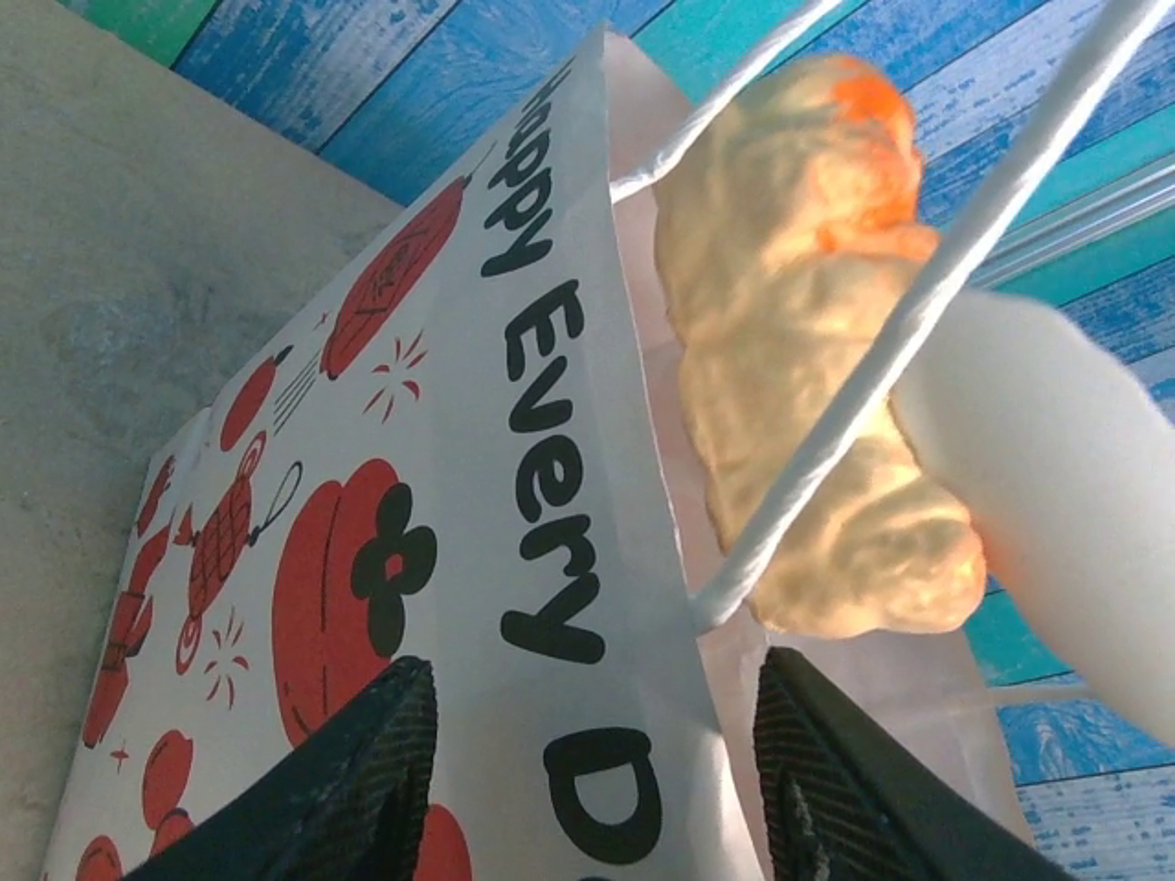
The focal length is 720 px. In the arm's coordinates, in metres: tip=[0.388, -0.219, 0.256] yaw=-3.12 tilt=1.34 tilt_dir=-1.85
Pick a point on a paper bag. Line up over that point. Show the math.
Paper bag: at (423, 478)
Spot straight below the gripper: (595, 690)
Error right in the image ≈ -0.011 m
Error up in the image ≈ 0.044 m
Image right, in the arm's axes = (cos(yaw), sin(yaw)) = (cos(-3.12), sin(-3.12)) = (-1.000, -0.022)
Image up, in the arm's axes = (-sin(yaw), cos(yaw)) = (0.022, -1.000)
Move = error right * image right + error up * image up = -0.011 * (-1.000, -0.022) + 0.044 * (0.022, -1.000) = (0.012, -0.044) m
New position = tip + move = (0.388, -0.219) + (0.012, -0.044) = (0.400, -0.263) m
Length of the move = sqrt(0.012^2 + (-0.044)^2) = 0.046 m
Lined up to begin with (within 0.02 m)? 0.046 >= 0.02, so no
